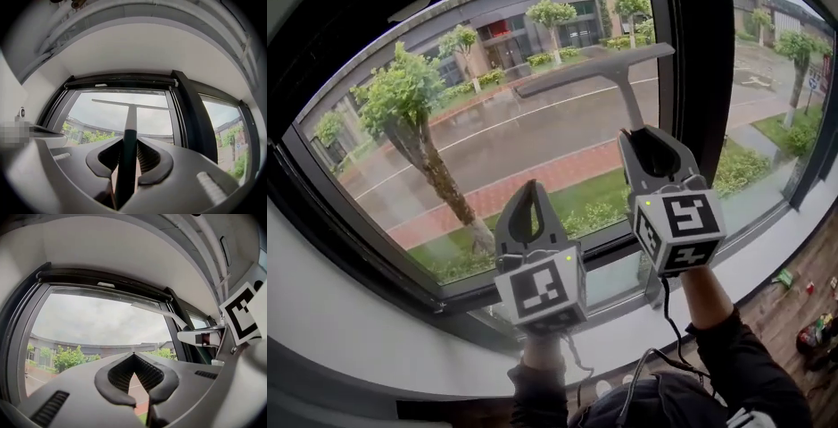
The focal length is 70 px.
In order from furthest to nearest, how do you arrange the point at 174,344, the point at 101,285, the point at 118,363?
the point at 174,344
the point at 101,285
the point at 118,363

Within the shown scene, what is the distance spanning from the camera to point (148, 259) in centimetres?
31.5

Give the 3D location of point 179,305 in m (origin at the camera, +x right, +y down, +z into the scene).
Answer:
(0.308, -0.098, 0.405)

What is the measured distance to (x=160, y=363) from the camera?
7.0 cm

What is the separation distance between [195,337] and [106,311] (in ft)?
1.210

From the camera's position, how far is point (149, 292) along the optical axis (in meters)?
0.376

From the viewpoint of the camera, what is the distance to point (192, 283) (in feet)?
1.519

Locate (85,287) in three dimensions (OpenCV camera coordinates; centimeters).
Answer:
(-27.4, -19.0, 32.6)

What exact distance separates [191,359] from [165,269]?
22.19 inches

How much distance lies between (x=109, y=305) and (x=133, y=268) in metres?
0.273

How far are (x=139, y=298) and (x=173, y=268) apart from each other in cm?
32.7

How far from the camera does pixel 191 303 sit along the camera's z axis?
735 millimetres

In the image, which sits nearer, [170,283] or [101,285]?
[101,285]

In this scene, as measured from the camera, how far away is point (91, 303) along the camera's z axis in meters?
0.324

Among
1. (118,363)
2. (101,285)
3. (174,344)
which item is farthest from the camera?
(174,344)

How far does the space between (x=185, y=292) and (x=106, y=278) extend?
2.344 feet

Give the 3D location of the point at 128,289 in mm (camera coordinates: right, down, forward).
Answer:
(-23, -161, 334)

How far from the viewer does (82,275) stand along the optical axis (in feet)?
0.757

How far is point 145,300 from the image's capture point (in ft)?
1.572

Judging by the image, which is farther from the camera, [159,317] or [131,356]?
[159,317]

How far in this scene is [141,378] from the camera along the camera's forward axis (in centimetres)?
8.5

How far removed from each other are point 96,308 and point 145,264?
1.256ft

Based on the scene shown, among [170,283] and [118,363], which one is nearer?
[118,363]
